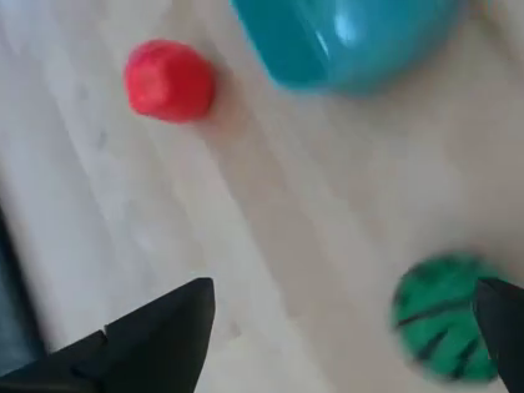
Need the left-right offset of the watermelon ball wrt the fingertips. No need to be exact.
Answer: 5 cm to the right
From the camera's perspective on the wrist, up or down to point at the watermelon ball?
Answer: down
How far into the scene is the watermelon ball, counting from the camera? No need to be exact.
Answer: 17 cm
